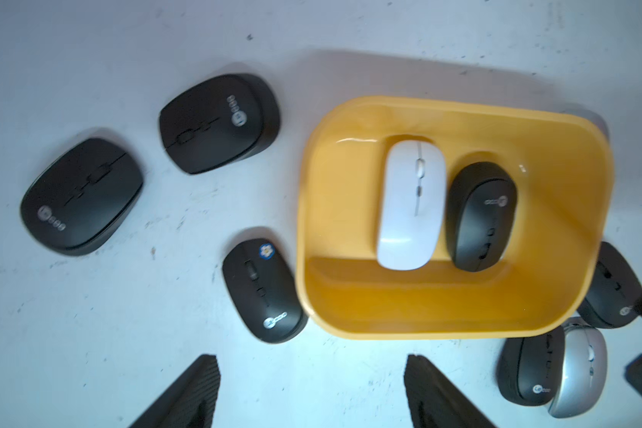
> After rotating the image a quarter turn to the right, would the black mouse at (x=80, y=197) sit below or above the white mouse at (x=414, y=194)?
above
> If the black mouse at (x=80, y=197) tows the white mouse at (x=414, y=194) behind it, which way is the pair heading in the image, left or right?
left
